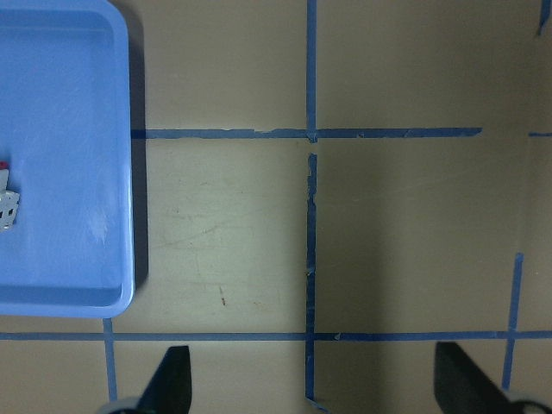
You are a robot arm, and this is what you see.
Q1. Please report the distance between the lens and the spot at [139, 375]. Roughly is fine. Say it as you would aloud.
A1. Forty-nine centimetres.

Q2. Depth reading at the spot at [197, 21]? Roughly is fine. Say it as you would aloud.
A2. Forty-two centimetres.

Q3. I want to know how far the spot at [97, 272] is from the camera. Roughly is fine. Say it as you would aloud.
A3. Forty-six centimetres.

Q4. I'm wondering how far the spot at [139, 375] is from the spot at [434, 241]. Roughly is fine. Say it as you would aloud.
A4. Thirty-nine centimetres.

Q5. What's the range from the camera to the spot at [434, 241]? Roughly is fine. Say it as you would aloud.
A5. Forty-six centimetres.

